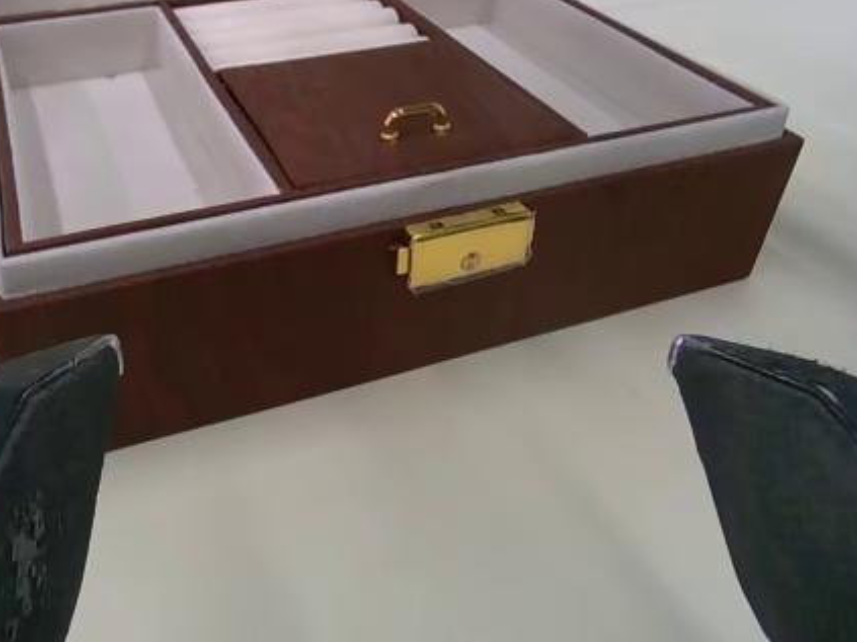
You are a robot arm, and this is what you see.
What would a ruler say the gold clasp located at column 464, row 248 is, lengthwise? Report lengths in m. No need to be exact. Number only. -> 0.04
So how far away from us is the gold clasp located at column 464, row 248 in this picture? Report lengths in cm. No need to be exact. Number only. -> 20
